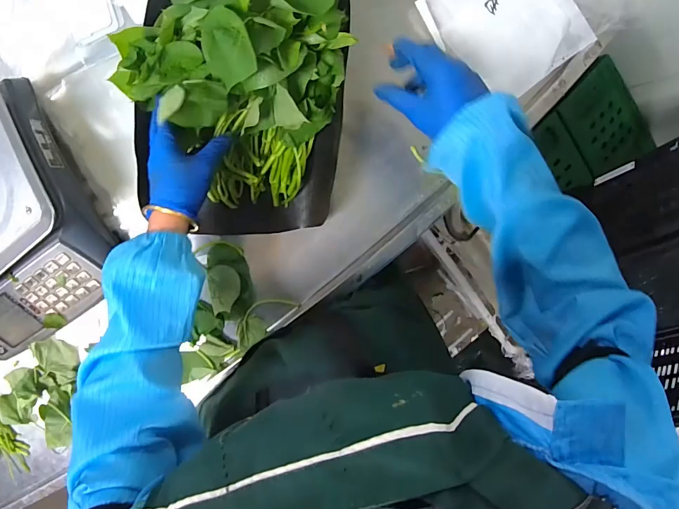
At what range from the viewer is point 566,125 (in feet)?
2.28

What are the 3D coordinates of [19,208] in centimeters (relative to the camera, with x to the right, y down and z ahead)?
(-38.1, -4.3, 41.4)

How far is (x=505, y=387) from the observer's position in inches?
8.82

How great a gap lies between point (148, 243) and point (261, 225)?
7.82 inches

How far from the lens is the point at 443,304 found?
1.39m

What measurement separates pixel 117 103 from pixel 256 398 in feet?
1.39

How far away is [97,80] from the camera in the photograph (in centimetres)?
49.3

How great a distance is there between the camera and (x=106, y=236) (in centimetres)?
50.4

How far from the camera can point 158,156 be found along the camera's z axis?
41.0 centimetres

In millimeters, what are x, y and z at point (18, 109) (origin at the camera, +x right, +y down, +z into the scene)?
(-406, -173, 415)

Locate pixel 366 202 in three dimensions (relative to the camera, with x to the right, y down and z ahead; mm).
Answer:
(36, -67, 561)

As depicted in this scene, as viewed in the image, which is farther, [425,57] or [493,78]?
[493,78]

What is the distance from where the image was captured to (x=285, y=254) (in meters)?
0.57

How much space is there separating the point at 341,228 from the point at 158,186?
0.25m

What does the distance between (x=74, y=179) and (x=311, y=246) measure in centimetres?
32.5

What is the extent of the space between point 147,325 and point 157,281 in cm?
4.1

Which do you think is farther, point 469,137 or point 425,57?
point 425,57

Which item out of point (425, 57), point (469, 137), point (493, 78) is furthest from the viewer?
point (493, 78)

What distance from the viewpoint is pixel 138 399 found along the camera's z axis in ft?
1.06

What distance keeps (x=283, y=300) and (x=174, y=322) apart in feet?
0.73

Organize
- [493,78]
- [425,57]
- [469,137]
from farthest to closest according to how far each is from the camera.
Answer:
[493,78] → [425,57] → [469,137]

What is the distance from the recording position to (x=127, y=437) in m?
0.30
